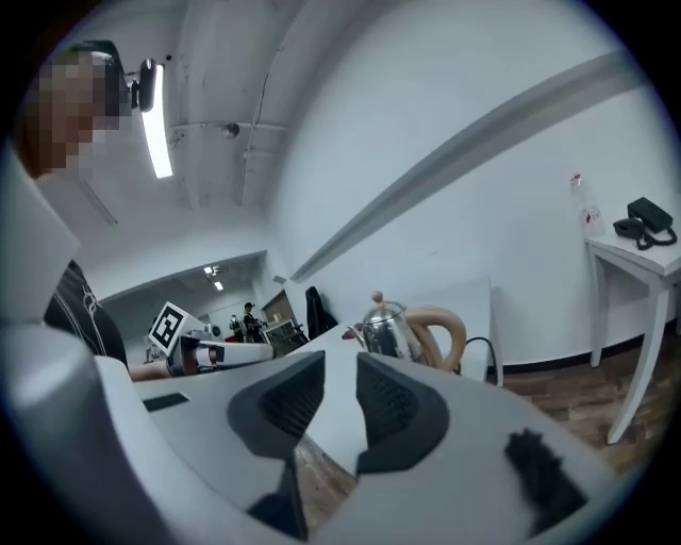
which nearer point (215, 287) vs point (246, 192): point (246, 192)
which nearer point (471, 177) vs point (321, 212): point (471, 177)
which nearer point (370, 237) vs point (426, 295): point (426, 295)
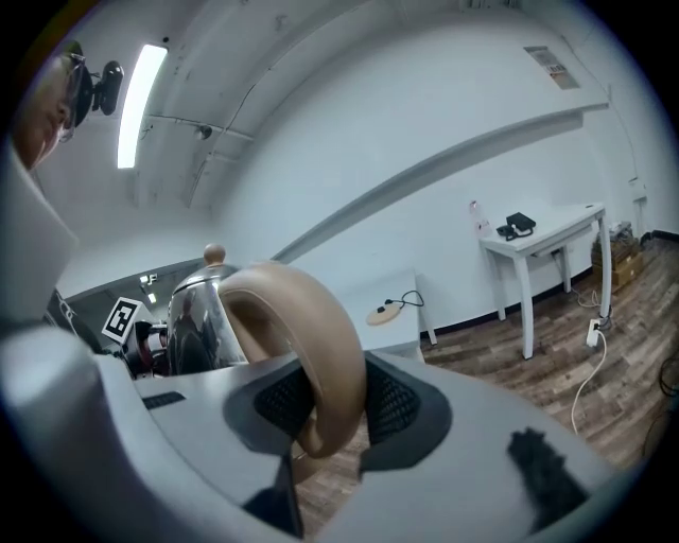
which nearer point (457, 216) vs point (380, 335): point (380, 335)
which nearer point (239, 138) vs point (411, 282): point (411, 282)
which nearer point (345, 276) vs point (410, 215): point (410, 215)
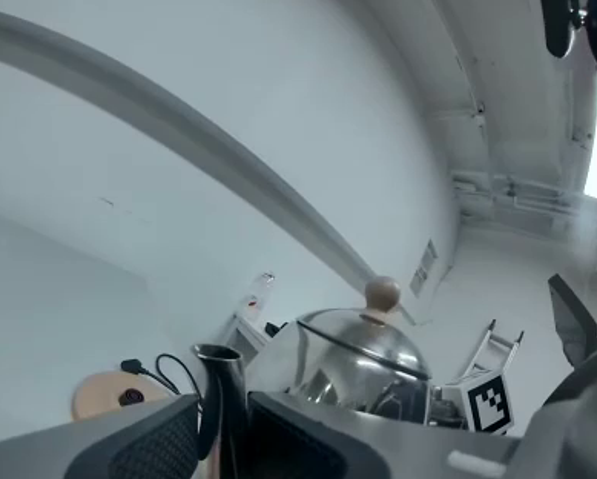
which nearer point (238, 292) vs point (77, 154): point (77, 154)
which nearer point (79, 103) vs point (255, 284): point (79, 103)
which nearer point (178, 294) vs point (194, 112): point (194, 112)
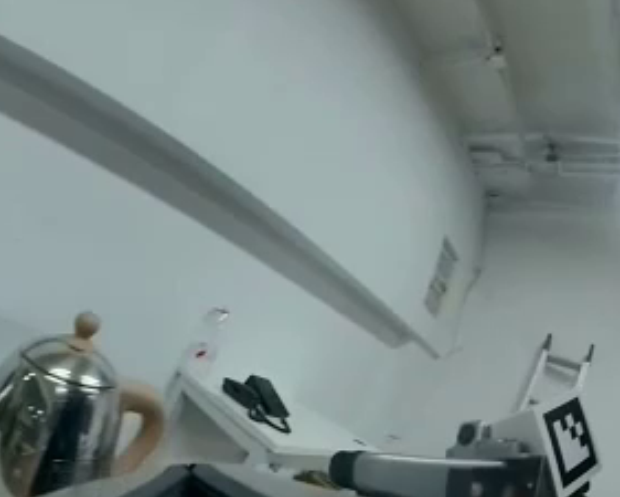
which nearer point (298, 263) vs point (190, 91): point (190, 91)
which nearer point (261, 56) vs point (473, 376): point (261, 56)
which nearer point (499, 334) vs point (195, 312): point (195, 312)
